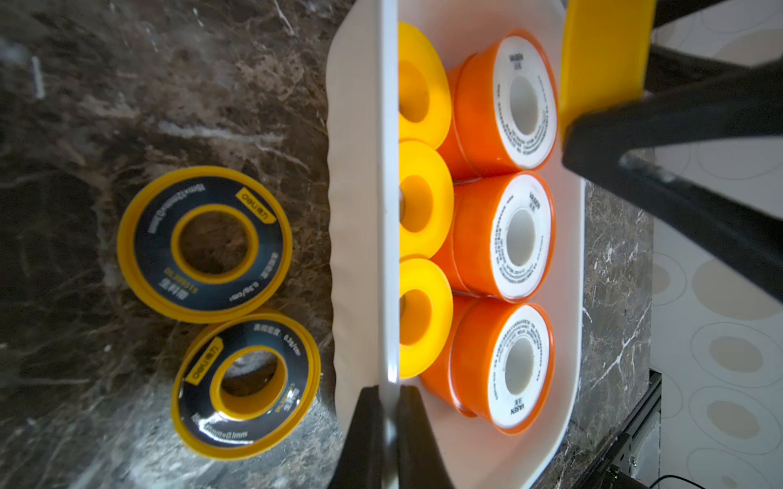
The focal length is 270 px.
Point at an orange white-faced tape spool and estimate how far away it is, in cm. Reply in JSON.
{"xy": [493, 257], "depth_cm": 14.2}
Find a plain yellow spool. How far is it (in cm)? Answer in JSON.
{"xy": [425, 95], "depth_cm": 13.5}
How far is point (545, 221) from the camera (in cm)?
16.4
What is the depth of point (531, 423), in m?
0.164
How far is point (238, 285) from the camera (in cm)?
11.1
